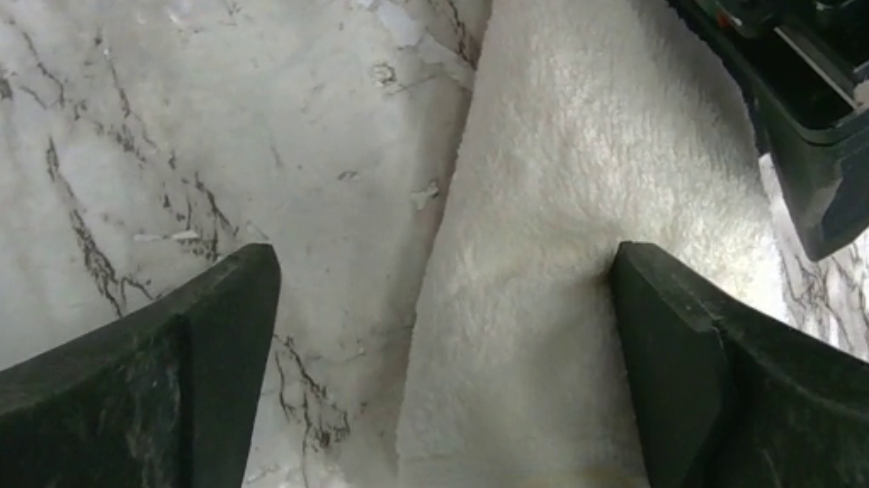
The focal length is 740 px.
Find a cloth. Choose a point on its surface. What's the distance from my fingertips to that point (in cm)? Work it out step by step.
Where the fingertips would meet: at (447, 257), depth ≈ 14.9 cm
Cloth: at (609, 153), depth ≈ 15.6 cm
Ahead = object depth - fingertip depth = 15.6 - 14.9 = 0.7 cm
Right of the fingertips ≈ 3.4 cm
Down from the fingertips ≈ -2.1 cm
Total distance = sqrt(ahead^2 + right^2 + down^2) = sqrt(0.7^2 + 3.4^2 + (-2.1)^2) = 4.1 cm
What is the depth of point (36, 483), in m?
0.067
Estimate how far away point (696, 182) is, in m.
0.159
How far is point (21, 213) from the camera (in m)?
0.132
